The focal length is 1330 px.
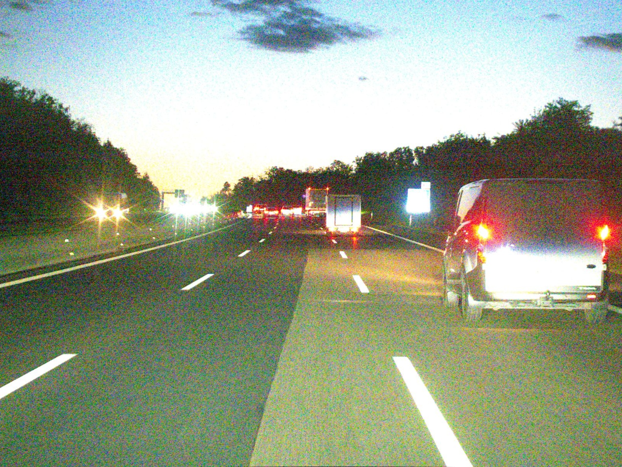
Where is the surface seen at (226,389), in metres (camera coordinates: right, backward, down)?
(-0.73, -11.55, 1.34)

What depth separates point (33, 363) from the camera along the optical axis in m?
13.3

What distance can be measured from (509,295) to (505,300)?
8 centimetres

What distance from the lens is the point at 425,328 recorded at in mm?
17597

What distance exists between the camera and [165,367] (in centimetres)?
1301

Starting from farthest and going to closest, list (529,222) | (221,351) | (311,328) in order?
(311,328)
(529,222)
(221,351)

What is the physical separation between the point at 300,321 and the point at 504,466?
10575mm

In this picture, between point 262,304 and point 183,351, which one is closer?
point 183,351

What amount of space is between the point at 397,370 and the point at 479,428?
11.8 feet

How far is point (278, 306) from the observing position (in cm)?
2143

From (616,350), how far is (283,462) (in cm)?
782

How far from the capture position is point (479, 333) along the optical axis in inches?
667

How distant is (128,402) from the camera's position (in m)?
10.7

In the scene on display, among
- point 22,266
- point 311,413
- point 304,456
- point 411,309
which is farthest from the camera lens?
point 22,266

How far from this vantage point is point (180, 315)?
19.3 m

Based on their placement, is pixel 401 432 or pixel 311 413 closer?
pixel 401 432

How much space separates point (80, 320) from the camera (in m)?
18.5

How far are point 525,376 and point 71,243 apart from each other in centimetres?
2787

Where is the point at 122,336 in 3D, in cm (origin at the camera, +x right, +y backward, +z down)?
(-231, -1639, 125)

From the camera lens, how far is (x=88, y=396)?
11.1 meters

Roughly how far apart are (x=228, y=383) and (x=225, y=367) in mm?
1350

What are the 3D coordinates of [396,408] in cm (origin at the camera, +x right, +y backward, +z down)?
(68, -1058, 137)

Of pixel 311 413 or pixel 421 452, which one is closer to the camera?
pixel 421 452
